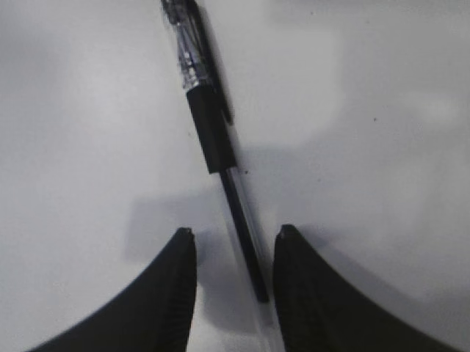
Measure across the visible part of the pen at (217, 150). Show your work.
Physical size: about 1.0 cm
Edges: (203, 154), (232, 146)
Size in the image = sqrt((232 - 203)^2 + (154 - 146)^2) = 30 px
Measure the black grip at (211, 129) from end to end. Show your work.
Physical size: about 3.0 cm
Edges: (198, 85), (223, 169)
Size in the image = sqrt((223 - 198)^2 + (169 - 85)^2) = 88 px
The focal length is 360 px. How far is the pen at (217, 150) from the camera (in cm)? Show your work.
Depth = focal length * physical size / size in the image = 360 * 1.0 / 30 = 12.0 cm
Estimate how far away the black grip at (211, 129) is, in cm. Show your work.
Depth = focal length * physical size / size in the image = 360 * 3.0 / 88 = 12.3 cm
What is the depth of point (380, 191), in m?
0.121
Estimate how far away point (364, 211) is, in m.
0.121
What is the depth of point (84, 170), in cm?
13.5
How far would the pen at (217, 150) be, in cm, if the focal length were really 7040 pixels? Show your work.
Depth = focal length * physical size / size in the image = 7040 * 1.0 / 30 = 234.7 cm
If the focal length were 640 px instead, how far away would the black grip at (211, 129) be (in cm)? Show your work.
Depth = focal length * physical size / size in the image = 640 * 3.0 / 88 = 21.8 cm
